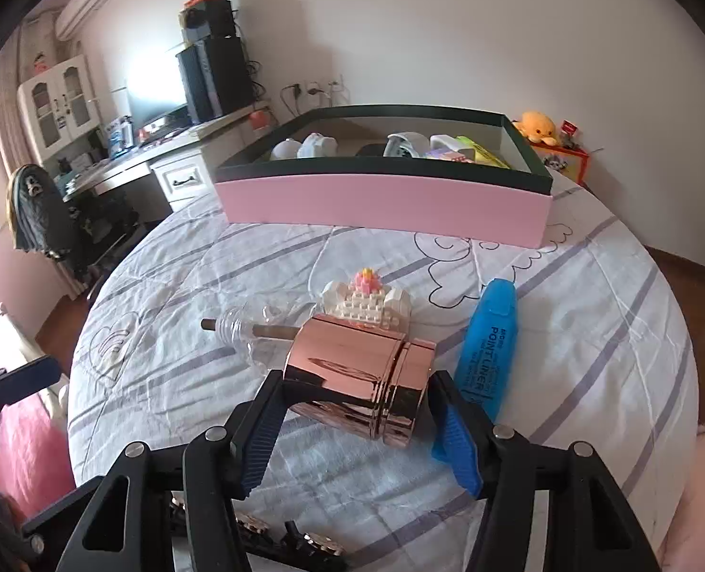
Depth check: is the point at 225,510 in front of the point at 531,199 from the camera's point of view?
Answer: yes
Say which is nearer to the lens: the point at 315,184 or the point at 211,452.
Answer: It looks like the point at 211,452 is nearer.
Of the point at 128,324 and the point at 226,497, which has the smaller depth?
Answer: The point at 226,497 is closer to the camera.
